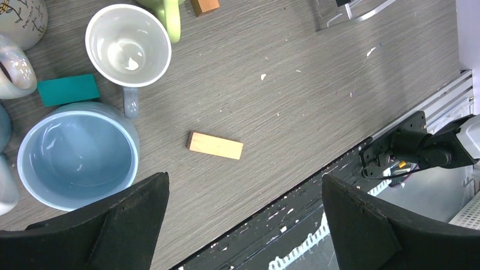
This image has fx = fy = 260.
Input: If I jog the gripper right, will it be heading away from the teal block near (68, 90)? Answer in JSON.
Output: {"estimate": true}
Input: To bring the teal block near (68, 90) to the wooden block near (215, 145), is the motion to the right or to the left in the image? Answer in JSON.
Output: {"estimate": "right"}
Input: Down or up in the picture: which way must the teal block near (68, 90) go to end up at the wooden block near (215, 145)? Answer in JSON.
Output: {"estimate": "down"}
